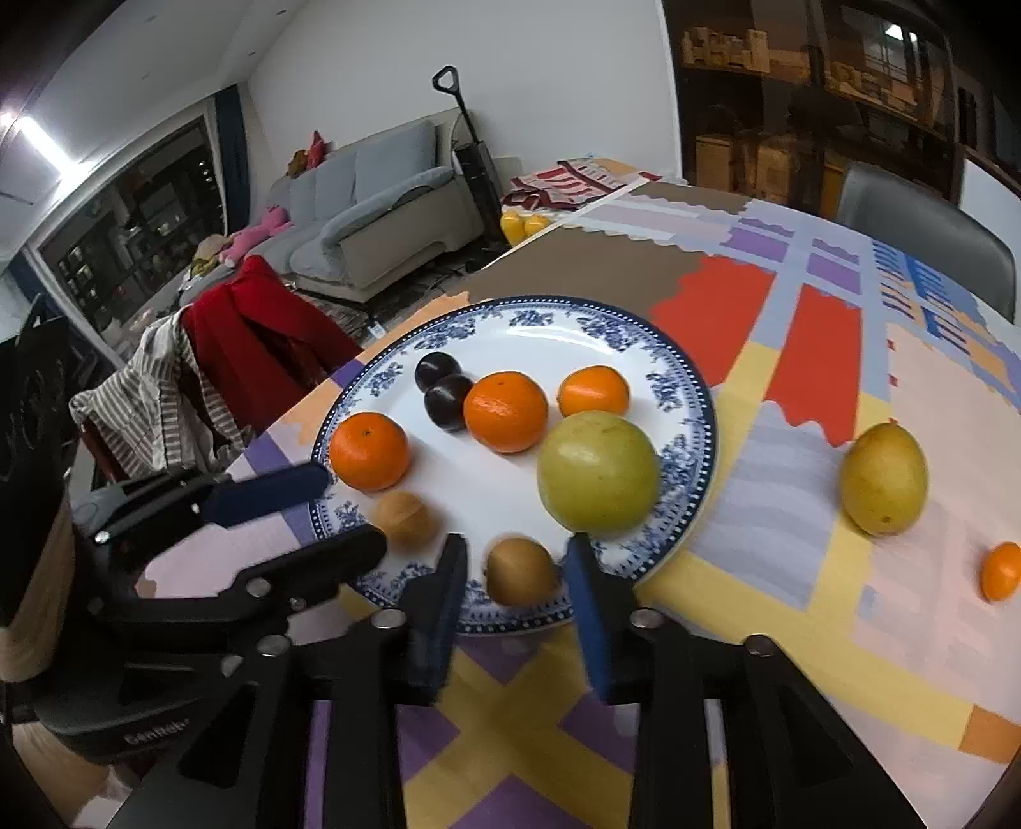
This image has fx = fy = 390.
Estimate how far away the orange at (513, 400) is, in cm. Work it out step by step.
True size ≈ 3.7 cm
Edges: (485, 445), (529, 377)
Apparent size = √((529 − 485)² + (445 − 377)²) = 81 px
Depth = focal length × true size ÷ apparent size = 390 × 3.7 ÷ 81 = 17.8 cm
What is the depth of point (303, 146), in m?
2.321
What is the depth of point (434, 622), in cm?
7.7
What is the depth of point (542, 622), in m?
0.128
